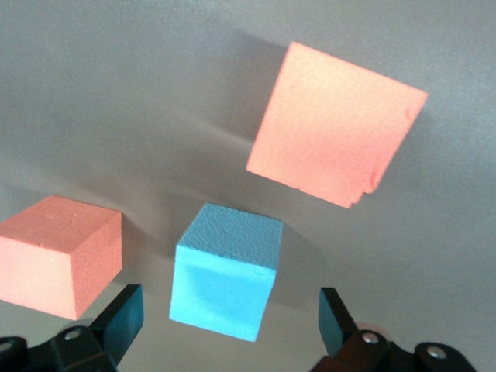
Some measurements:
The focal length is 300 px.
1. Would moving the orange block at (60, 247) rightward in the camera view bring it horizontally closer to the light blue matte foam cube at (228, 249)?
yes
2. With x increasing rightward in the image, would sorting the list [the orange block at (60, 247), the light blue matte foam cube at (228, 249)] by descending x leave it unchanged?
no
